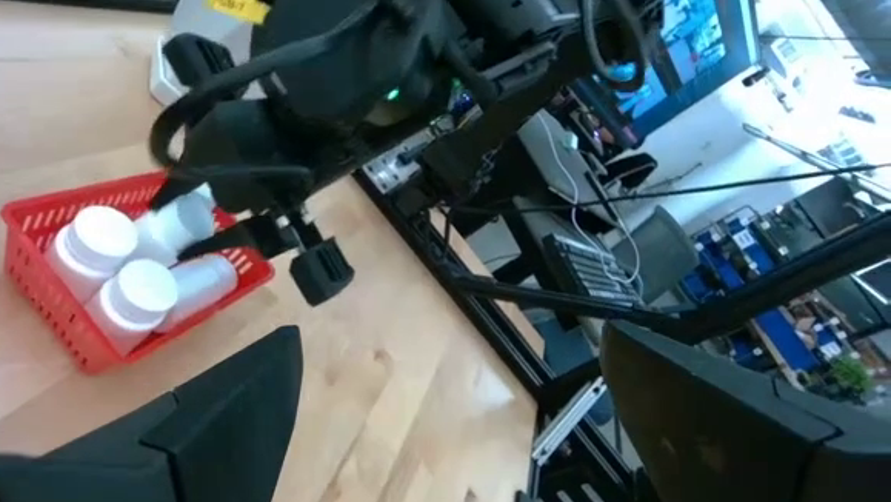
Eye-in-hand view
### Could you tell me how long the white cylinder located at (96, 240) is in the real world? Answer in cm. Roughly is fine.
5 cm

